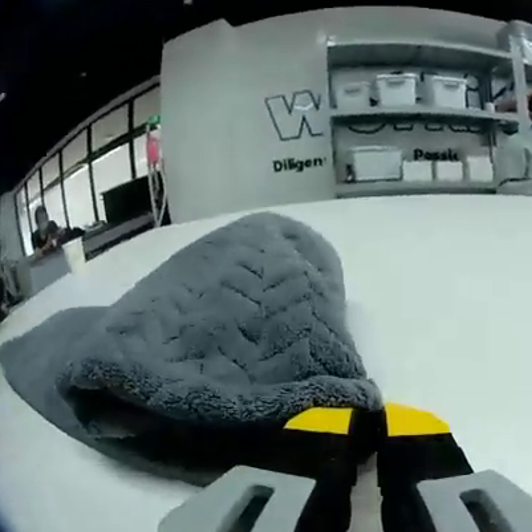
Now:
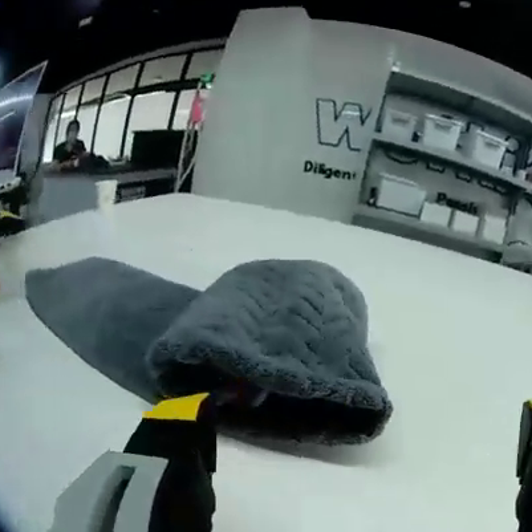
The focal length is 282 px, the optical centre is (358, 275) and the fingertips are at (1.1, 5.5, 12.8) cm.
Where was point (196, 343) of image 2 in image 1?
[84, 360]
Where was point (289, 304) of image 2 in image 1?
[221, 276]
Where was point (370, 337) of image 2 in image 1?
[347, 294]
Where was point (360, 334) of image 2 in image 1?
[327, 297]
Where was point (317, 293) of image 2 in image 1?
[256, 250]
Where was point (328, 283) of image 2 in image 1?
[272, 231]
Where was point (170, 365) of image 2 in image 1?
[76, 395]
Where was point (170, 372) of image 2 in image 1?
[80, 404]
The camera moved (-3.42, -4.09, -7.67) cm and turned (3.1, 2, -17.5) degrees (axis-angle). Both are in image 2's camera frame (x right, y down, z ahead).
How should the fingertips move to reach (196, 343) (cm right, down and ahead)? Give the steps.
In image 1: (84, 360)
Lens distortion: too large to triangulate
Depth by eye ~ 14.6 cm
Right of the camera ~ -9.8 cm
Down from the camera ~ 4.1 cm
Offset = (right, down, depth) - fingertips = (-9.8, 4.1, 14.6) - (1.1, 5.5, 12.8) = (-10.9, -1.4, 1.8) cm
Between the fingers? no
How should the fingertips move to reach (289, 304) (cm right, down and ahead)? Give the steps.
In image 1: (221, 276)
Lens distortion: too large to triangulate
Depth by eye ~ 21.7 cm
Right of the camera = (x - centre x) * depth / focal length = (289 - 358) * 21.7 / 282 = -5.3 cm
Down from the camera = (y - centre y) * depth / focal length = (304 - 275) * 21.7 / 282 = 2.2 cm
Offset = (right, down, depth) - fingertips = (-5.3, 2.2, 21.7) - (1.1, 5.5, 12.8) = (-6.4, -3.3, 8.9) cm
Between the fingers? no
